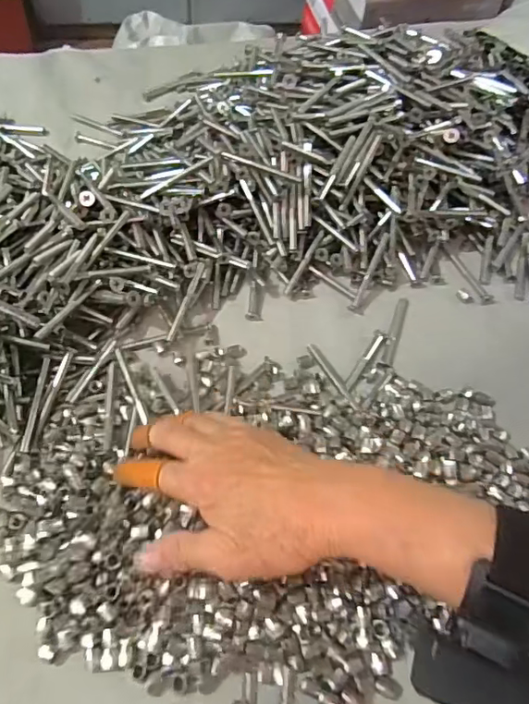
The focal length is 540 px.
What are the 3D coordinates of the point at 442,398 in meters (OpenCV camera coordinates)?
(0.140, 0.034, 0.448)

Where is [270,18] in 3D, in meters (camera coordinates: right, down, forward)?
(0.016, -0.903, 1.376)

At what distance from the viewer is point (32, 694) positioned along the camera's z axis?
1.071 ft

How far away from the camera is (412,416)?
0.432 m

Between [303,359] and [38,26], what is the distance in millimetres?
1406

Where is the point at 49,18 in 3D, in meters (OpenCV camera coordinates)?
(-0.581, -0.905, 1.340)

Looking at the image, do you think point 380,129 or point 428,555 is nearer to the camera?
point 428,555

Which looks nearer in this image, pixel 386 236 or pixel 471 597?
pixel 471 597

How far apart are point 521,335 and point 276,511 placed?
11.69 inches

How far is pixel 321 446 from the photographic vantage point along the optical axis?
40.2 cm

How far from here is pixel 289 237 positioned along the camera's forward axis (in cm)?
49.0

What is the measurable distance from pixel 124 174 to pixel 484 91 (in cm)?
38.9

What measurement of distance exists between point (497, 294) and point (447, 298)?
47 mm

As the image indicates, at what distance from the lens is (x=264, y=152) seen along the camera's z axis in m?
0.486

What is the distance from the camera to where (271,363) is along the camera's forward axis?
0.460 meters

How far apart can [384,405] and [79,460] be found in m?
0.234

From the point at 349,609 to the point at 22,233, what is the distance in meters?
0.385

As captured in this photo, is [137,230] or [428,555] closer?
[428,555]

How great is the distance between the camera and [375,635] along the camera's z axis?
354mm

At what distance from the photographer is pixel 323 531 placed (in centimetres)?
30.4

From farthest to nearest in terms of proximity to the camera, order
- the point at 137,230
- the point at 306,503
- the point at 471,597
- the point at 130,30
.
the point at 130,30, the point at 137,230, the point at 306,503, the point at 471,597

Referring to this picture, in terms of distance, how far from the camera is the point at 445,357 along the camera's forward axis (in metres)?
0.474

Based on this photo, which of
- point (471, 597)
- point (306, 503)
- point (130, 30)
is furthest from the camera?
point (130, 30)
